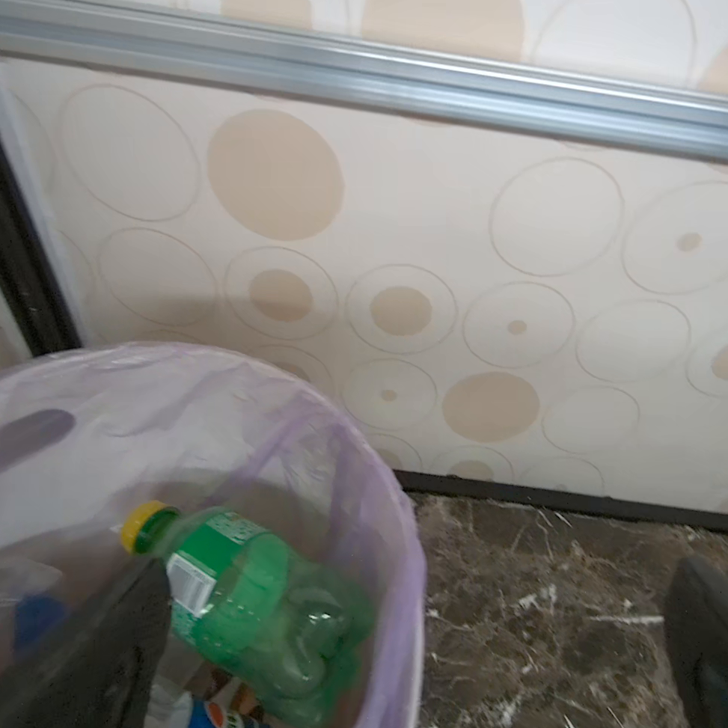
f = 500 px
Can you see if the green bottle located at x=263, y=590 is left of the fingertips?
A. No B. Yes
B
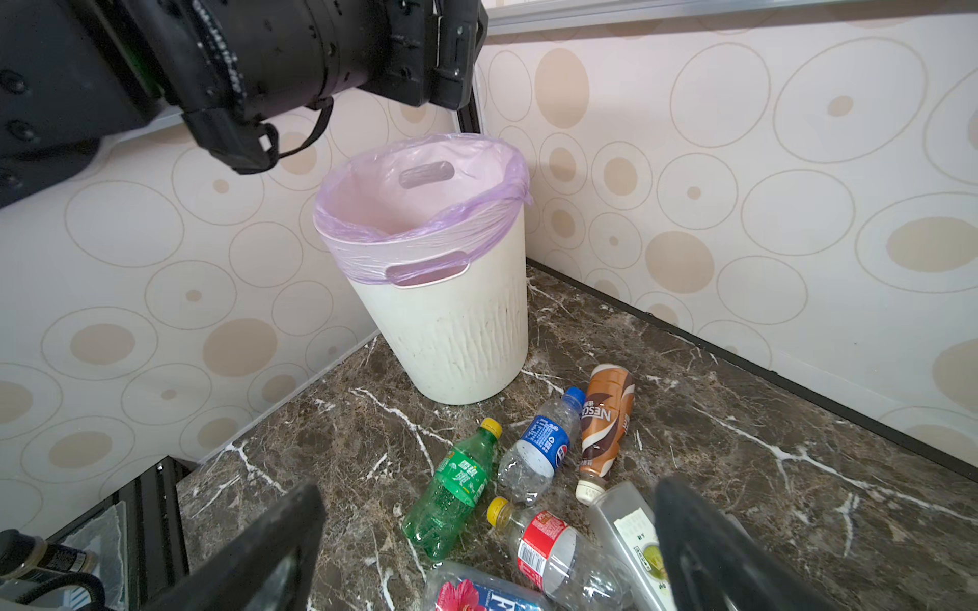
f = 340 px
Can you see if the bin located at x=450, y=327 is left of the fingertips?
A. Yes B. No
A
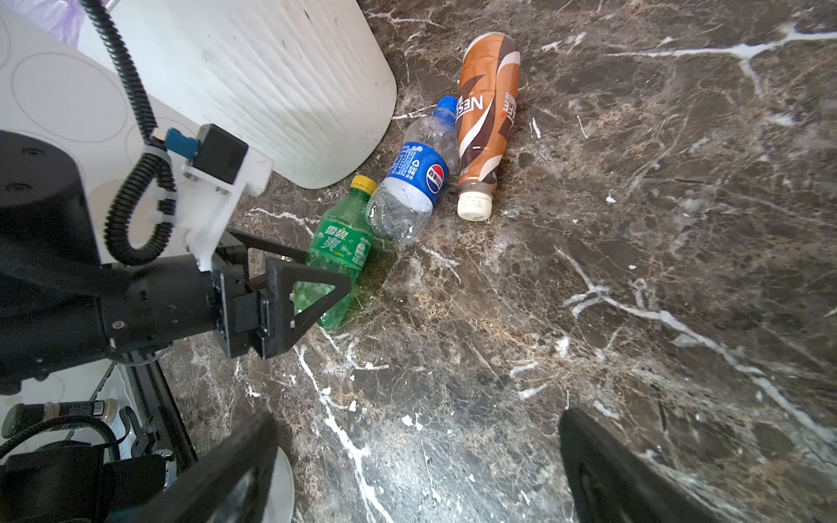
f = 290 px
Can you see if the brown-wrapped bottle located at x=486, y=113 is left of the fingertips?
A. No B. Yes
A
